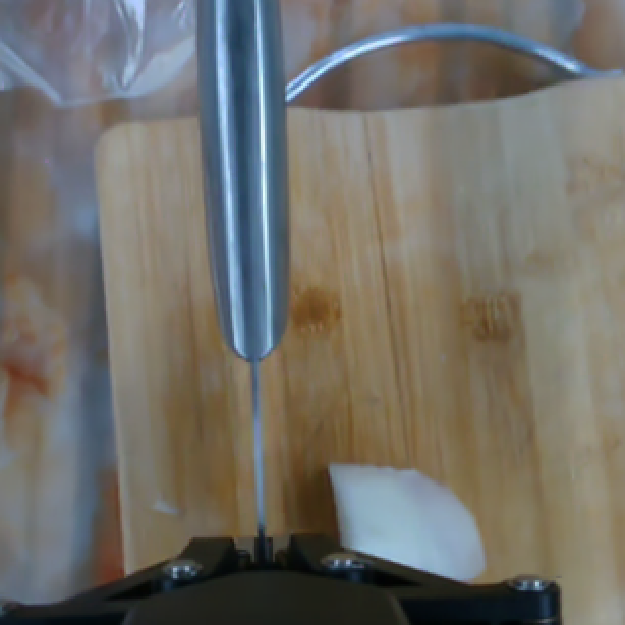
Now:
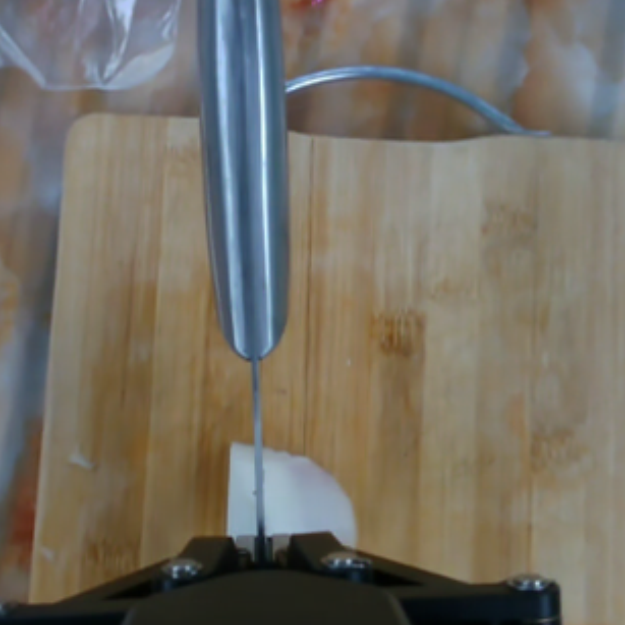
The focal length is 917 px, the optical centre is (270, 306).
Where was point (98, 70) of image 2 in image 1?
[116, 76]
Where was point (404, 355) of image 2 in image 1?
[502, 340]
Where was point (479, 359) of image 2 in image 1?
[586, 333]
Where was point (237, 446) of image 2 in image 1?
[335, 469]
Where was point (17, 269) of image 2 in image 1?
[61, 308]
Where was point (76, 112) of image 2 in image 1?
[99, 127]
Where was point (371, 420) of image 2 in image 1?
[477, 417]
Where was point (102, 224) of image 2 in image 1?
[149, 246]
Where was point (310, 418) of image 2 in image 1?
[410, 425]
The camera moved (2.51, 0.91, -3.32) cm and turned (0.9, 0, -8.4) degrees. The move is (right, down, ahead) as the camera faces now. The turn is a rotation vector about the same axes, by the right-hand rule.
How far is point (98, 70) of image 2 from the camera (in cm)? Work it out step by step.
Same point in image 1: (116, 76)
Lens distortion: small
Corrected for the turn = (116, 76) rotated by (-0.9, 0, 8.4) degrees = (151, 71)
Parallax in x = 151 - 98 = 53 px
Pixels from centre = 151 - 270 = -119 px
Depth = (focal length × move right - pixels from centre × move ahead) / parallax = (917 × 2.51 - (-119) × (-3.32)) / 53 = (2301.67 - 395.08) / 53 = 1906.59 / 53 = 36.0 cm
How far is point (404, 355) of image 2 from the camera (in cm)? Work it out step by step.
Same point in image 1: (502, 340)
Lens distortion: small
Corrected for the turn = (502, 340) rotated by (-0.9, 0, 8.4) degrees = (494, 388)
Parallax in x = 494 - 404 = 90 px
Pixels from centre = 494 - 270 = 224 px
Depth = (focal length × move right - pixels from centre × move ahead) / parallax = (917 × 2.51 - 224 × (-3.32)) / 90 = (2301.67 - (-743.68)) / 90 = 3045.35 / 90 = 33.8 cm
